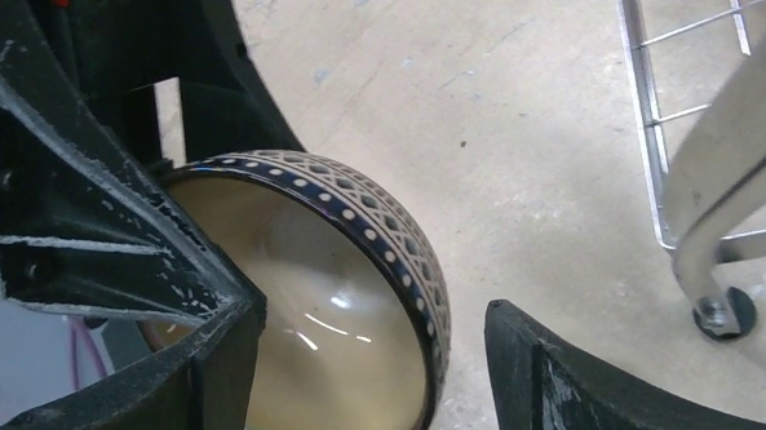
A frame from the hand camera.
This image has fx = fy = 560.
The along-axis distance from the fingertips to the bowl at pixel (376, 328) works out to 0.012 m.
